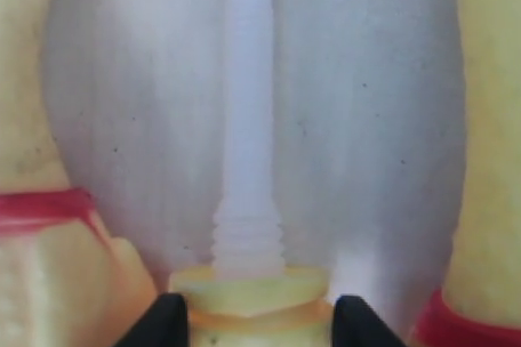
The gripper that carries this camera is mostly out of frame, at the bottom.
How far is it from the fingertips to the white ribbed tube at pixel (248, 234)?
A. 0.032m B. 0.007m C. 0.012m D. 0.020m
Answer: A
